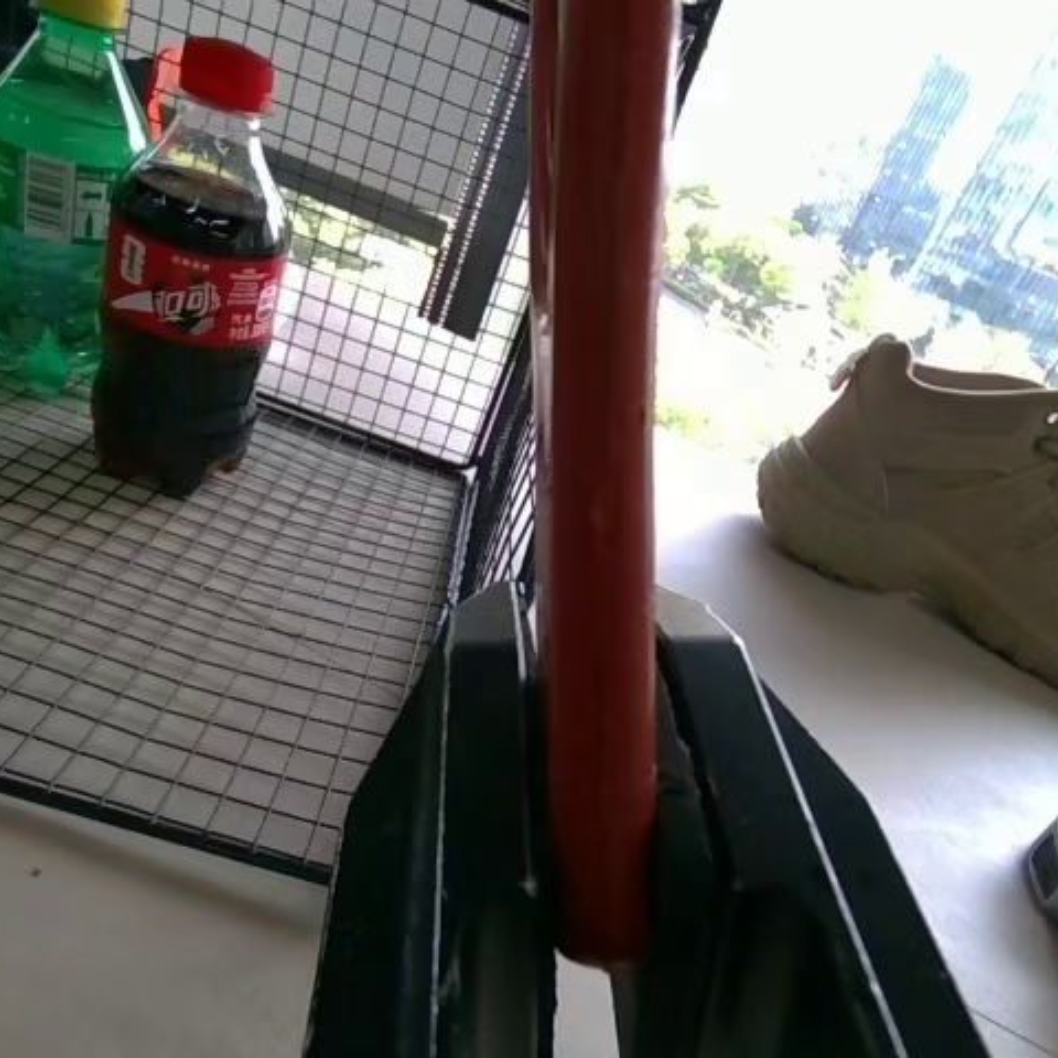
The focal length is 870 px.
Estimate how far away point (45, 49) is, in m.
0.281
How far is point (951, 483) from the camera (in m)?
0.414
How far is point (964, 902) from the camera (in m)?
0.271
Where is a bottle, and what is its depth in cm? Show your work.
Location: (201, 236)
Endpoints: (106, 258), (282, 277)
Span in pixels = √((282 − 106)² + (277 − 258)²) = 177 px
Physical span ≈ 5.3 cm
Depth = focal length × physical span / span in pixels = 870 × 5.3 / 177 = 26.1 cm
